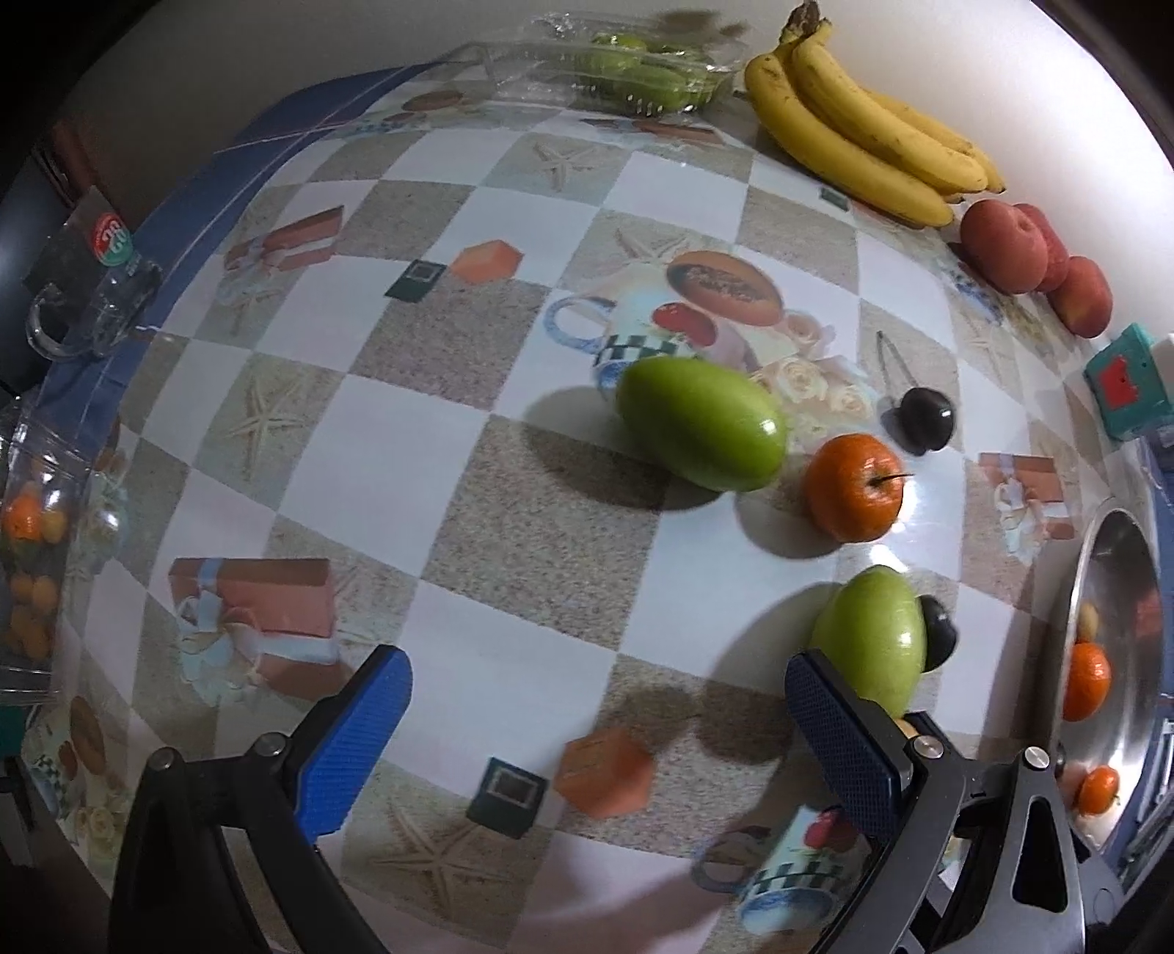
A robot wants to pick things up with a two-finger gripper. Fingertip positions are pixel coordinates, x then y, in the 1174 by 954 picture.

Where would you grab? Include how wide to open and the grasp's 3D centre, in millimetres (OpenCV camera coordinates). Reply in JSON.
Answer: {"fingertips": [[890, 374], [949, 473]], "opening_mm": 50, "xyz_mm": [141, -41, 154]}

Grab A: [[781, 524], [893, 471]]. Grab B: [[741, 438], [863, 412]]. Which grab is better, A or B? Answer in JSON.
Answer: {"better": "A", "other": "slips"}

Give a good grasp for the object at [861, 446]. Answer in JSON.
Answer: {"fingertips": [[802, 424], [877, 571]]}

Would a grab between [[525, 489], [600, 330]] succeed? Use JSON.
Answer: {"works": false, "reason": "misses"}

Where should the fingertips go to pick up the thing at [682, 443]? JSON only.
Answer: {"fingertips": [[603, 486], [773, 395]]}

